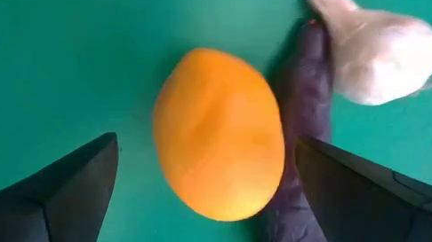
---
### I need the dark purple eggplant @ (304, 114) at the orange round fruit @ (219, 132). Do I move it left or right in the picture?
left

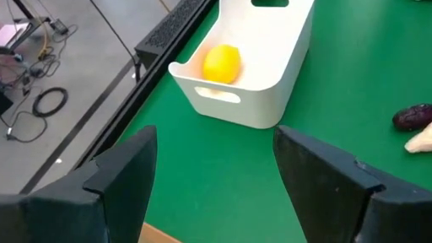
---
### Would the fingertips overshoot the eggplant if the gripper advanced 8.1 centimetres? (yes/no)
no

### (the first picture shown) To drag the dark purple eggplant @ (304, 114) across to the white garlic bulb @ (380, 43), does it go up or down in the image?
up

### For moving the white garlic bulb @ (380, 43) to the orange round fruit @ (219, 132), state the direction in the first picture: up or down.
down

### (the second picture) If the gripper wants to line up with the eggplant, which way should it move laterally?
right

